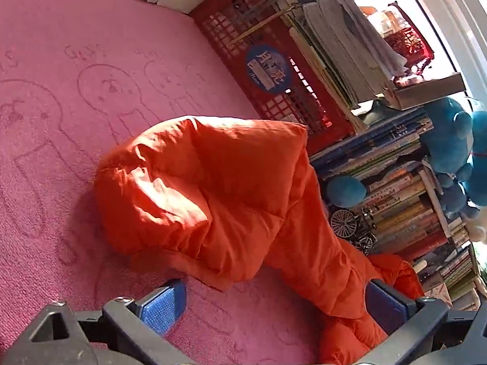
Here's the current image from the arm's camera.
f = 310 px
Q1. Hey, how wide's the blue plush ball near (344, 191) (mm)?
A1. 82 mm.

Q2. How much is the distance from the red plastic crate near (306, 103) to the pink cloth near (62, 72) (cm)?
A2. 44.0 cm.

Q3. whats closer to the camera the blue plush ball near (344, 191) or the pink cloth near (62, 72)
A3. The pink cloth.

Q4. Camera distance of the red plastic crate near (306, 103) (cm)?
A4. 53.4 cm.

